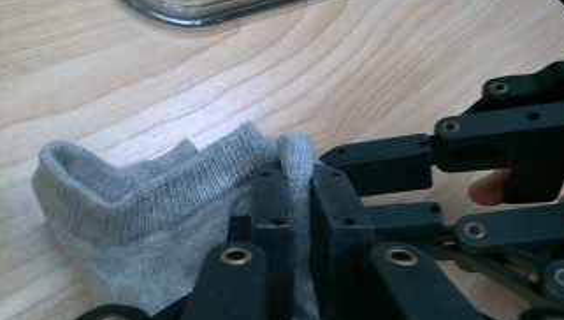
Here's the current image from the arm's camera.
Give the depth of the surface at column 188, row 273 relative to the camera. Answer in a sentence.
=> The surface at column 188, row 273 sits about 3.3 inches away.
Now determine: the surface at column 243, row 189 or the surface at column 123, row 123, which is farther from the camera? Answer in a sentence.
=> The surface at column 123, row 123 is deeper.
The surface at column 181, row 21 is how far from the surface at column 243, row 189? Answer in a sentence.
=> I'd say 4.1 inches.
